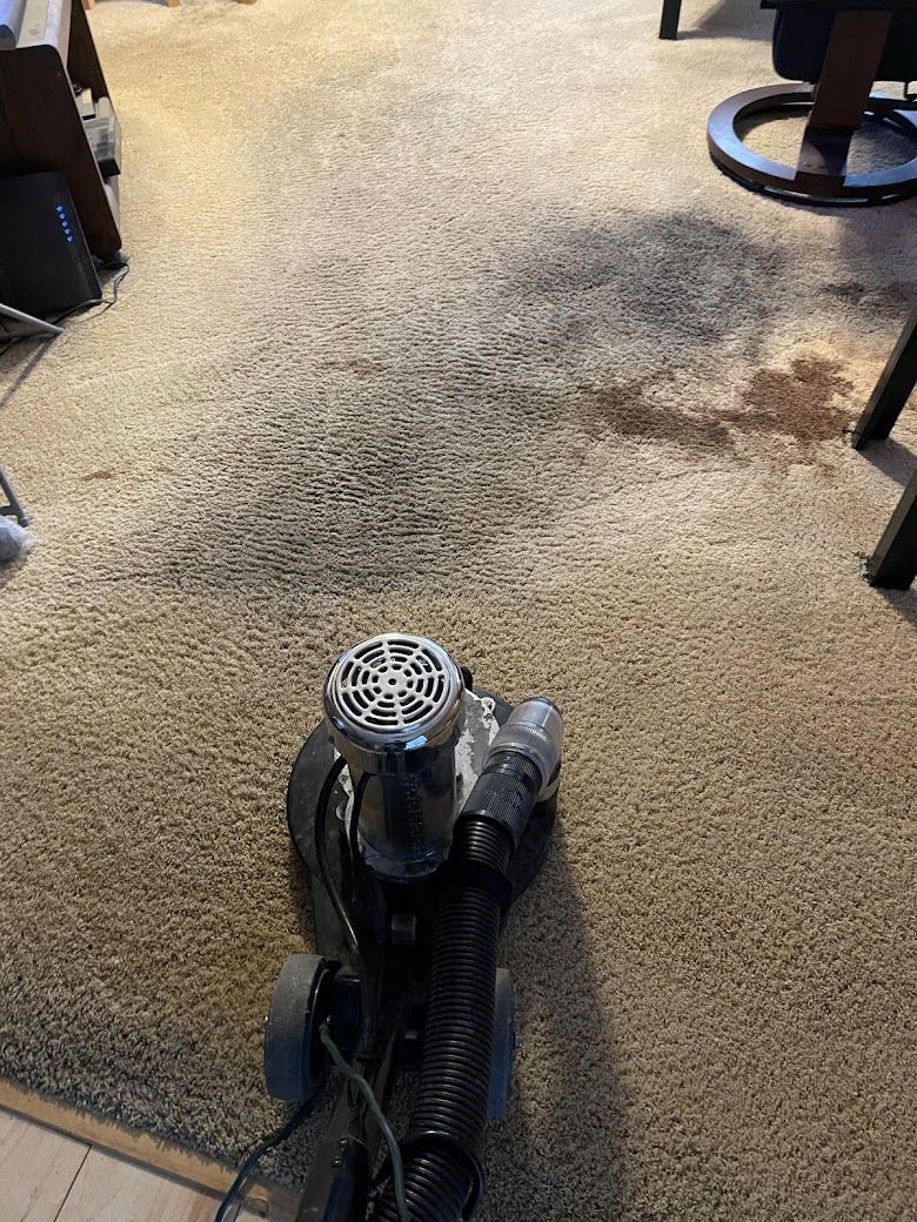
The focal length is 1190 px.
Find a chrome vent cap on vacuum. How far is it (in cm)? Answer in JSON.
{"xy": [394, 692], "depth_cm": 136.9}
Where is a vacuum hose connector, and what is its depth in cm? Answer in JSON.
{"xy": [519, 766], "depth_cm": 155.9}
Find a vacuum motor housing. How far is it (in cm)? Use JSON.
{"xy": [397, 747], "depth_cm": 133.8}
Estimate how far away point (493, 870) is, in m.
1.45
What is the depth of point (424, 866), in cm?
152.3
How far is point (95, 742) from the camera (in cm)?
184.5
